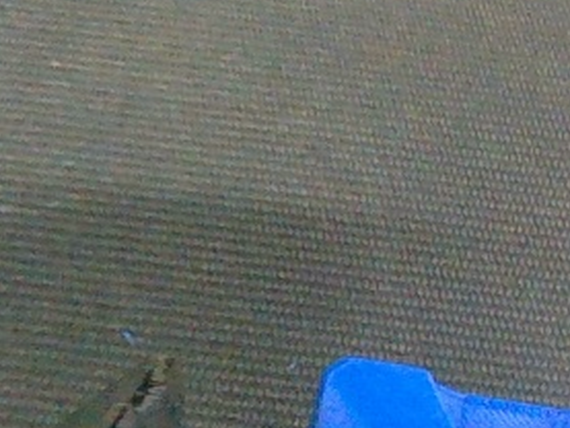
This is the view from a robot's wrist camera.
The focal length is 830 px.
distance from camera to pixel (50, 420) (meters) ... 0.192
pixel (50, 420) distance from pixel (68, 359) (meters) ... 0.013
farther from lens, pixel (328, 7) or pixel (68, 359) ... pixel (328, 7)
distance pixel (31, 344) to pixel (464, 243) (meters) ... 0.100
